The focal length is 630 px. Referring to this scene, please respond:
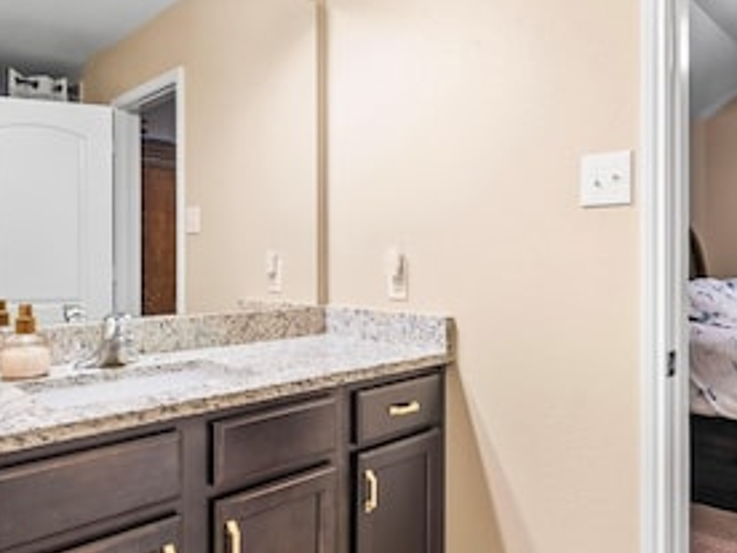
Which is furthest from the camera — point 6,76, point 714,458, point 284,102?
point 714,458

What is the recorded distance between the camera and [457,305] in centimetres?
177

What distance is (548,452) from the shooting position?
156cm

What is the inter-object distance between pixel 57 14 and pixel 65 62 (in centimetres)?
13

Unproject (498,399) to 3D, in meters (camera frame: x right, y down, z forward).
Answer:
(0.36, 0.33, 1.68)

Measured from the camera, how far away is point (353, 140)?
2.04 m

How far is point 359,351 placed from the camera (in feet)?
5.90

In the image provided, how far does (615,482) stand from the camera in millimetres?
1429

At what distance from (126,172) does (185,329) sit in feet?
1.56

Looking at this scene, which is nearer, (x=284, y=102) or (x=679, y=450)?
(x=679, y=450)

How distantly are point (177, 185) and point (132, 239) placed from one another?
0.70 feet

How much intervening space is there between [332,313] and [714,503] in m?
2.01

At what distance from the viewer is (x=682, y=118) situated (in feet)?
4.43

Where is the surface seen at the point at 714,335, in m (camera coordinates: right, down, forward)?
(1.58, 0.27, 2.74)

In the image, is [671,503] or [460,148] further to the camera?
[460,148]

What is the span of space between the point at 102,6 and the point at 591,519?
184 centimetres

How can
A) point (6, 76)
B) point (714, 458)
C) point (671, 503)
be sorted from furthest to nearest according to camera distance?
point (714, 458), point (6, 76), point (671, 503)

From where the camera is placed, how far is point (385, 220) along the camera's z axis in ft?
6.37

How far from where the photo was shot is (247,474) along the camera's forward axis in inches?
52.7

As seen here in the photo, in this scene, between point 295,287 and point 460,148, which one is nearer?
point 460,148

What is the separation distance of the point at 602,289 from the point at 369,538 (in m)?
0.84

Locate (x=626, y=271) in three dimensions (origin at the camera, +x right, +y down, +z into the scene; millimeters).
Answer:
(592, -13, 1391)

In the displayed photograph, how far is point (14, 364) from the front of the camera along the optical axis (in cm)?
144
